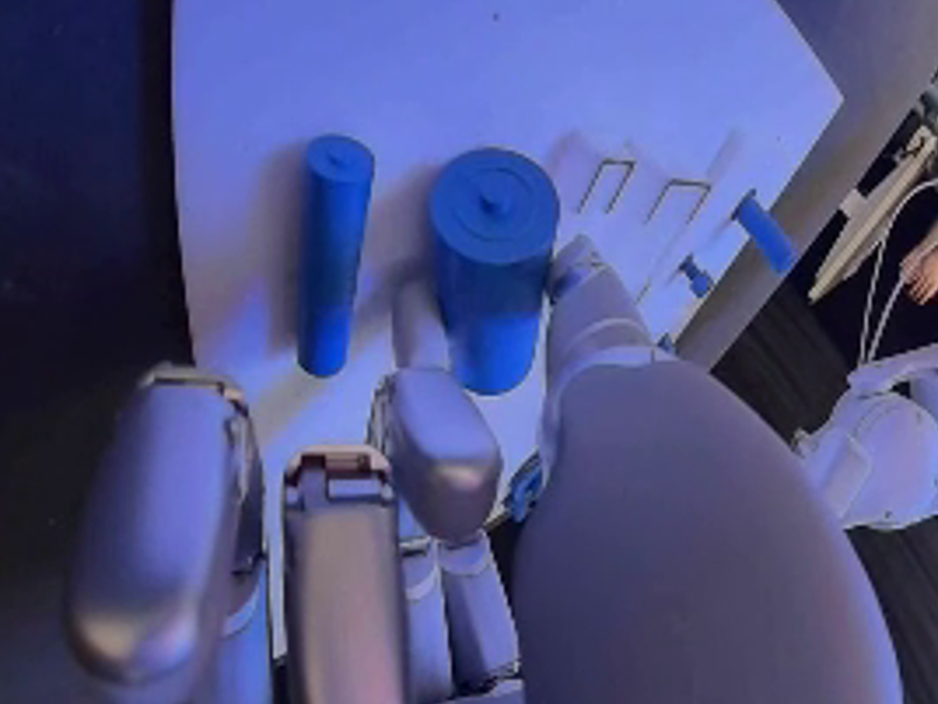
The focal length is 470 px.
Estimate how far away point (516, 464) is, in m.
0.343
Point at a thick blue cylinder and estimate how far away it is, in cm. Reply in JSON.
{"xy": [337, 169], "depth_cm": 8.0}
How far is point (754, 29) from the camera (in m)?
0.149
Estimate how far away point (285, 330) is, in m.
0.113
